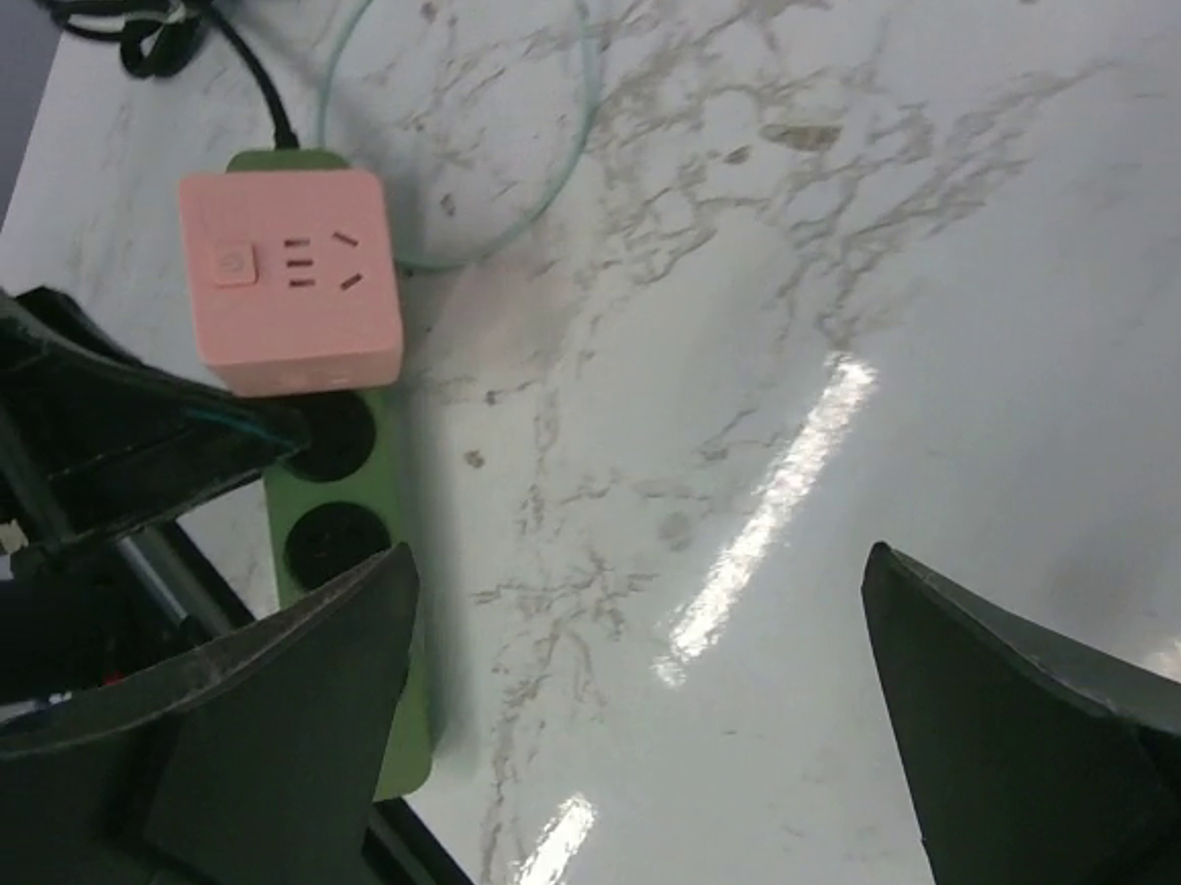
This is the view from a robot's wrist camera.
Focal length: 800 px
[request] Would turning the camera right reduce the error in centring the green power strip?
[reply] no
[request] If a level laser beam moves downward across the image from its top, which of the green power strip or the pink cube at (x=288, y=247) does it cross first?
[reply] the pink cube
